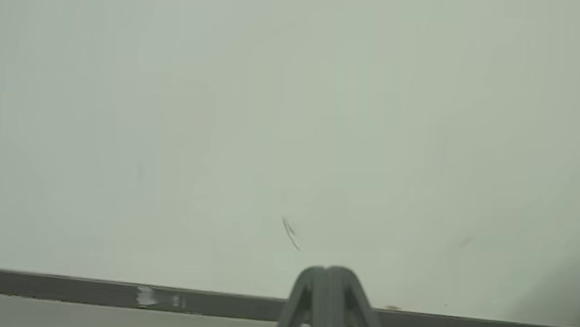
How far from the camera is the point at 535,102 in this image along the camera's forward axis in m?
0.56

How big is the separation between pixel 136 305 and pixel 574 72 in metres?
0.65

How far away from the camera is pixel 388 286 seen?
0.70 m

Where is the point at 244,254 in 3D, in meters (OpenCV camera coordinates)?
(-0.064, 0.128, 0.670)

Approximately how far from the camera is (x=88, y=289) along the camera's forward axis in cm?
68.2

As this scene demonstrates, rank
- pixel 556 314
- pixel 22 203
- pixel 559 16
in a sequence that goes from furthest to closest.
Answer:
pixel 556 314 → pixel 22 203 → pixel 559 16

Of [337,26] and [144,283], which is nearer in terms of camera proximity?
[337,26]

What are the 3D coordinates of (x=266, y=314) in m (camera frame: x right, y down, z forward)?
(-0.035, 0.227, 0.704)

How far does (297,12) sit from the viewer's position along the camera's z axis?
0.51 m

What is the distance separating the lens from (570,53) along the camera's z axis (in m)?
0.53

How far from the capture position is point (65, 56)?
53.7cm

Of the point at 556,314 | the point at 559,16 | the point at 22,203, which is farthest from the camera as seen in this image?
the point at 556,314

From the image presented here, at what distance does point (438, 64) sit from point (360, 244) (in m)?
0.27

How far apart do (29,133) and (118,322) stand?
0.885 feet

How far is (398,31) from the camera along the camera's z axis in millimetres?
520

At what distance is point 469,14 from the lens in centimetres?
51.0

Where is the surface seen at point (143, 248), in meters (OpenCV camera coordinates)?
(-0.199, 0.117, 0.663)

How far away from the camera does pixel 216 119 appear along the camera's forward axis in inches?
22.46

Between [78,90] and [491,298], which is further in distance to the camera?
[491,298]

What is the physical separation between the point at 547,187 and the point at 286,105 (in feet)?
1.21

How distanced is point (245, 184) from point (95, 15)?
24.7 centimetres

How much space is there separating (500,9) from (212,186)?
0.39m
